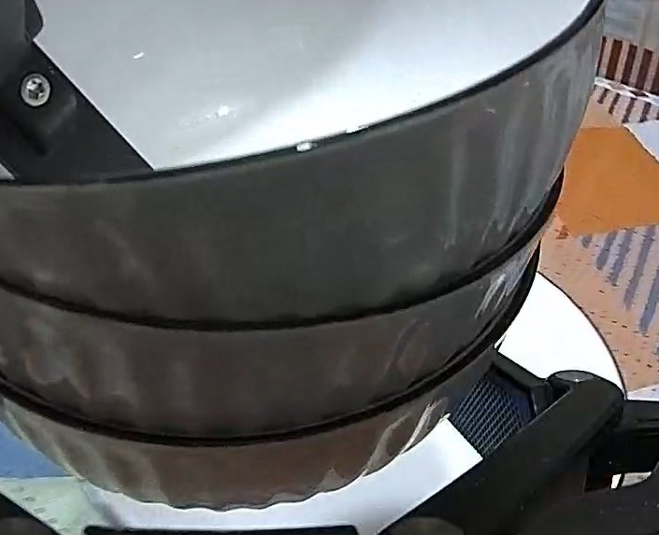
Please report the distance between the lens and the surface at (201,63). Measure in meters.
0.145 meters
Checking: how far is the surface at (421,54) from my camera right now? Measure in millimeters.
136 millimeters
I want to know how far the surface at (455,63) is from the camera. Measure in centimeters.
13.1 centimeters
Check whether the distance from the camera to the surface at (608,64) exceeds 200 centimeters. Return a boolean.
false
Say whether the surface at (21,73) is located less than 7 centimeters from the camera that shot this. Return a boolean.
false
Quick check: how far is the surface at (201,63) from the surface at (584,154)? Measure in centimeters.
41.3 centimeters
